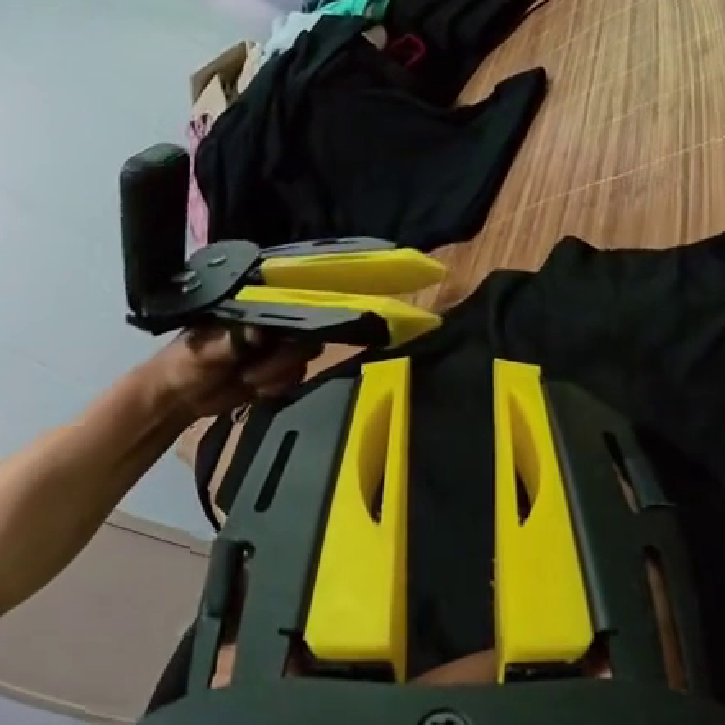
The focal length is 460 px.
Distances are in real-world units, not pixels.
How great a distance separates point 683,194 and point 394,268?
0.168 m

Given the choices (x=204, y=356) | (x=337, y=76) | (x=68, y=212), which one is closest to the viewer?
(x=204, y=356)

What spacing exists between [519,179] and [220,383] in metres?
0.266

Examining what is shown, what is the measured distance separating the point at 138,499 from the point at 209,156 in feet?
5.342

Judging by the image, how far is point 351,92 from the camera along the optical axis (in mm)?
506

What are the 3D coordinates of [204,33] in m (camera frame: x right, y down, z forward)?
(-0.856, -1.622, 1.928)

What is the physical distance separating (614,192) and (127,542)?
81.69 inches

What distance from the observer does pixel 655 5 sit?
260mm

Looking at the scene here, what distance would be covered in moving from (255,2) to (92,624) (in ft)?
10.069

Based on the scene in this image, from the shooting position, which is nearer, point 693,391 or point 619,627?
point 619,627

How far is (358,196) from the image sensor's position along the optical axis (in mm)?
534

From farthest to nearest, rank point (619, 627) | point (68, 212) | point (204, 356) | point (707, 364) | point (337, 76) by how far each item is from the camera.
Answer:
point (68, 212)
point (337, 76)
point (204, 356)
point (707, 364)
point (619, 627)

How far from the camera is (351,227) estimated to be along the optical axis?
53.8 cm

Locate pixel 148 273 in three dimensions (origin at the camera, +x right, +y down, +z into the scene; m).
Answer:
(-0.136, -0.056, 0.274)

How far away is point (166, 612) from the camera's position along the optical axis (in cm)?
180.1

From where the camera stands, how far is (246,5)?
6.653 ft

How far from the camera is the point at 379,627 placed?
60 mm

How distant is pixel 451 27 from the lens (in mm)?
530

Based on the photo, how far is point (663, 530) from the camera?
0.215 feet

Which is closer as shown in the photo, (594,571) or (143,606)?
(594,571)

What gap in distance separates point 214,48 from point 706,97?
2.434 metres

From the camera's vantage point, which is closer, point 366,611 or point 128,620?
point 366,611

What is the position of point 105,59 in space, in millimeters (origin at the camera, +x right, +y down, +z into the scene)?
(-1231, -1362, 1700)
